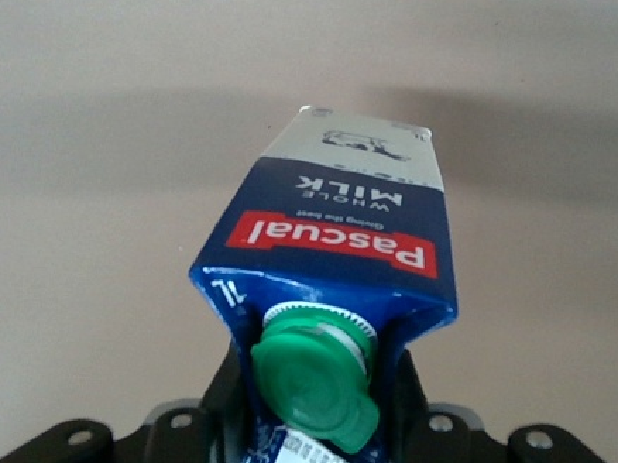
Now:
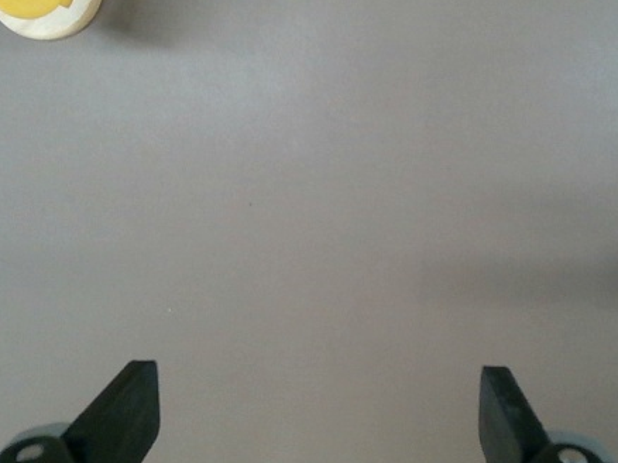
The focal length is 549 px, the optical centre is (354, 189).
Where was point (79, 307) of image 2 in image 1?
[75, 246]
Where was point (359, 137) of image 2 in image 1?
[406, 40]
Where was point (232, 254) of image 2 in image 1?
hidden
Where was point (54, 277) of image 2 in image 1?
[40, 214]
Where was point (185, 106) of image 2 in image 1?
[175, 1]
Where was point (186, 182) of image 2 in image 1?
[186, 101]
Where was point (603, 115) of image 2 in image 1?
out of view
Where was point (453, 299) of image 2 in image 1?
[515, 235]
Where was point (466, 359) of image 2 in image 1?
[524, 298]
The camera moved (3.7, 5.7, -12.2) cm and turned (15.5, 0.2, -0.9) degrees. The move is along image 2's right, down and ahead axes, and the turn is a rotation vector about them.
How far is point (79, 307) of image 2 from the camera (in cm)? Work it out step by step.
In image 1: (75, 246)
Lens distortion: small
Corrected for the turn = (75, 246) rotated by (-15.5, -0.2, 0.9) degrees = (52, 400)
Shift in y = 400 − 307 = 93 px
Pixels from centre = 400 − 189 = 211 px
Depth = (focal length × move down − pixels from centre × move ahead) ÷ shift = (549 × 5.7 − 211 × (-12.2)) ÷ 93 = (3129.3 − (-2574.2)) ÷ 93 = 5703.5 ÷ 93 = 61.3 cm
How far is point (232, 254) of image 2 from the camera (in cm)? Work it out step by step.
In image 1: hidden, so can't triangulate
Depth ≈ 60.5 cm
